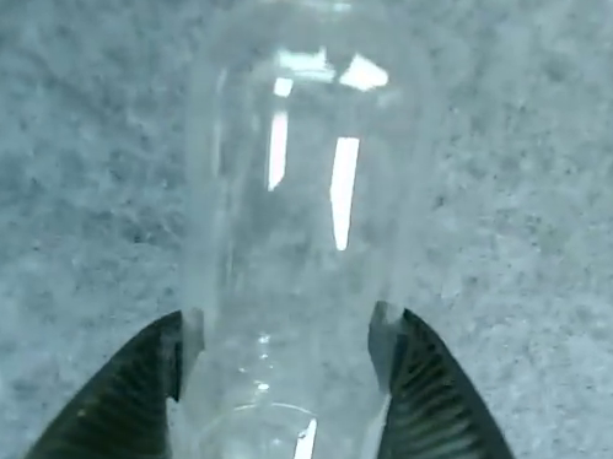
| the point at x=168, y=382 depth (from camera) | 10.0 cm |
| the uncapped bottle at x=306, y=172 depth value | 13.3 cm |
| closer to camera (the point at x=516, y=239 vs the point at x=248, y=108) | The point at x=248, y=108 |
